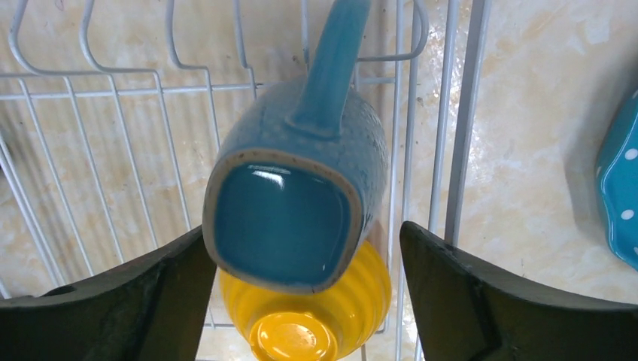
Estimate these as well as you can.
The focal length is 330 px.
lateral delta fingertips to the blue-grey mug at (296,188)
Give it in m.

Left 0.003m.

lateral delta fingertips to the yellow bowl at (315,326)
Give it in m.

Right 0.002m.

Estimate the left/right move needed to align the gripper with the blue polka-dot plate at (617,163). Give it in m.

Right 0.190m.

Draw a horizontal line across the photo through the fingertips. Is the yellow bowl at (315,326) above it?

No.

